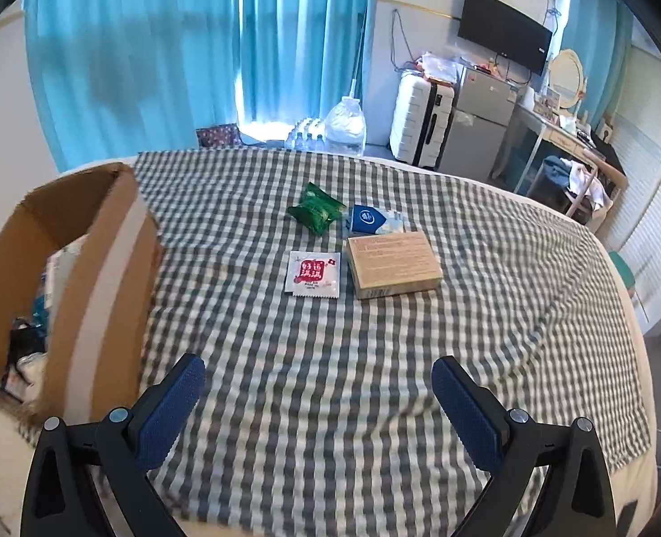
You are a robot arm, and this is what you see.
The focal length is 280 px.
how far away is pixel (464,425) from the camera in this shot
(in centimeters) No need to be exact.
approx. 7cm

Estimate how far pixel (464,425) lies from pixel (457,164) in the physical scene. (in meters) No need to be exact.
approx. 1.88m

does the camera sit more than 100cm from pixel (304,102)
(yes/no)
yes

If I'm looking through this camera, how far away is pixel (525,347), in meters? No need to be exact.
approx. 0.28m

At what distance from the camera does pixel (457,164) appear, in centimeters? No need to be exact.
approx. 160cm

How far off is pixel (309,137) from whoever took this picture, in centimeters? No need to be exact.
approx. 149cm

